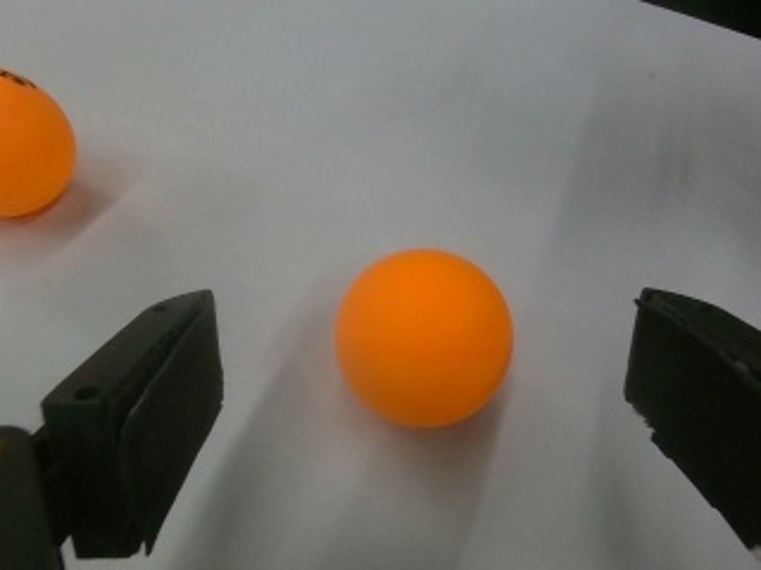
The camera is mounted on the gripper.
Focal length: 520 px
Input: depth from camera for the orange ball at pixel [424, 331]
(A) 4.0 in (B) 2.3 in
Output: (A)
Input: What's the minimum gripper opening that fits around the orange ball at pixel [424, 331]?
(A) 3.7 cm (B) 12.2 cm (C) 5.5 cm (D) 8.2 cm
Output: (A)
